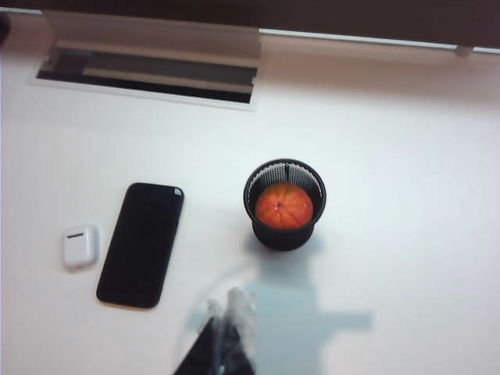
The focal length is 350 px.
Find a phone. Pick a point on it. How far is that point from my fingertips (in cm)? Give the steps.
Where the fingertips would meet: at (221, 324), depth ~ 9.6 cm
Phone: at (134, 269), depth ~ 45.9 cm
Ahead = object depth - fingertip depth = 45.9 - 9.6 = 36.3 cm
Right of the fingertips ~ -14.5 cm
Down from the fingertips ~ 7.1 cm
Distance = sqrt(ahead**2 + right**2 + down**2) = sqrt(36.3**2 + (-14.5)**2 + 7.1**2) = 39.7 cm
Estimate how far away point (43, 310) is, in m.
0.458
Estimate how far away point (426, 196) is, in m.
0.483
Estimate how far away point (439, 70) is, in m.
0.564
